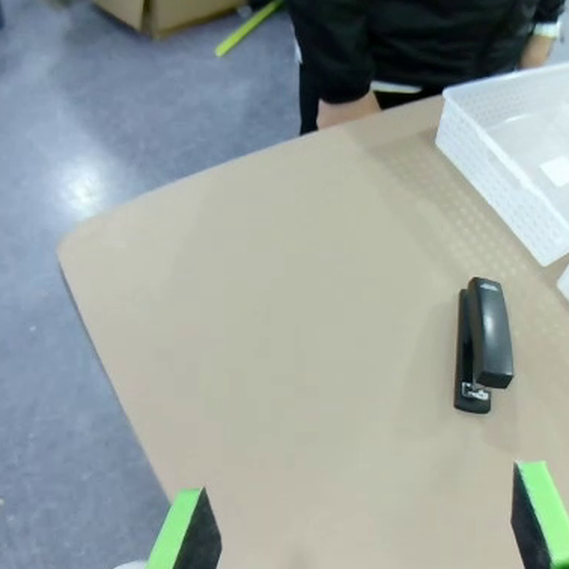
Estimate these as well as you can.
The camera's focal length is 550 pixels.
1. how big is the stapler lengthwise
Measured along its longest side, the stapler is about 119 mm.
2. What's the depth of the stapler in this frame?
Relative to the camera, the stapler sits at a depth of 427 mm.
